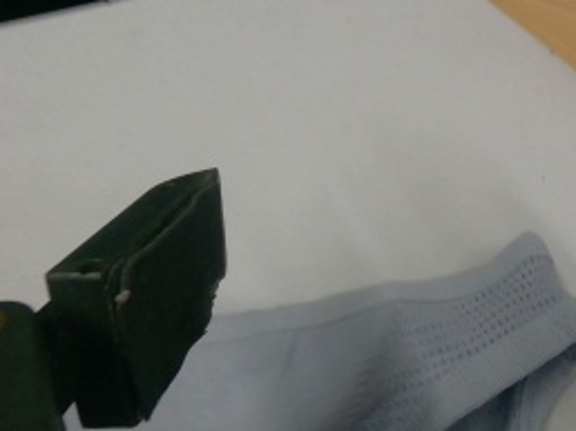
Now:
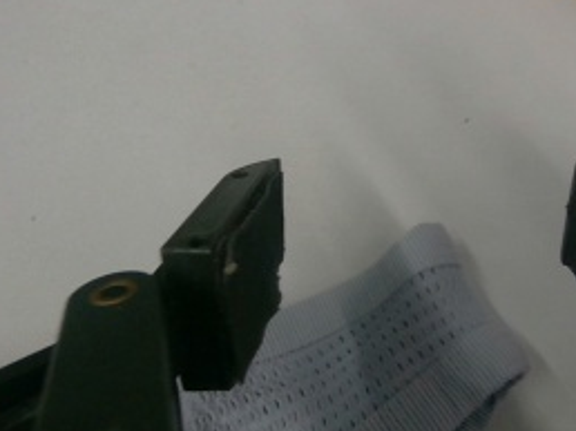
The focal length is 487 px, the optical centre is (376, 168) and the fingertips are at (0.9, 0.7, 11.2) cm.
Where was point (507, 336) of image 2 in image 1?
out of view
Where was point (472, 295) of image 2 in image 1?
[559, 280]
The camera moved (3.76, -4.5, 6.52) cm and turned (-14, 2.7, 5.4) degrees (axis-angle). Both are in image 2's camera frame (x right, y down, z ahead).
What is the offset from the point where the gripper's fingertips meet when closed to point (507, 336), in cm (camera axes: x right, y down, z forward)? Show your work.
Same point in image 1: out of view, so can't triangulate
Estimated depth ≈ 12.6 cm
Right of the camera = (x − centre x) × depth / focal length = (507 − 376) × 12.6 / 487 = 3.4 cm
Down from the camera = (y − centre y) × depth / focal length = (336 − 168) × 12.6 / 487 = 4.3 cm
From the fingertips = (right, down, depth) − fingertips = (3.4, 4.3, 12.6) − (0.9, 0.7, 11.2) = (2.5, 3.6, 1.4) cm
Between the fingers? no
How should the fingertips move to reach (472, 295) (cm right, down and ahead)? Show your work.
Same point in image 1: (559, 280)
Lens distortion: small
With the camera's turn undone = (559, 280) rotated by (14, -2.7, -5.4) degrees = (533, 143)
Disparity in y = 143 − 295 = -152 px
Pixels from centre = 143 − 168 = -25 px
Depth = (focal length × move down − pixels from centre × move ahead) / disparity = (487 × (-4.5) − (-25) × 6.52) / (-152) = (-2191.5 − (-163)) / (-152) = -2028.5 / (-152) = 13.3 cm
Right of the camera = (x − centre x) × depth / focal length = (472 − 376) × 13.3 / 487 = 2.6 cm
Down from the camera = (y − centre y) × depth / focal length = (295 − 168) × 13.3 / 487 = 3.5 cm
From the fingertips = (right, down, depth) − fingertips = (2.6, 3.5, 13.3) − (0.9, 0.7, 11.2) = (1.7, 2.8, 2.1) cm
Between the fingers? no
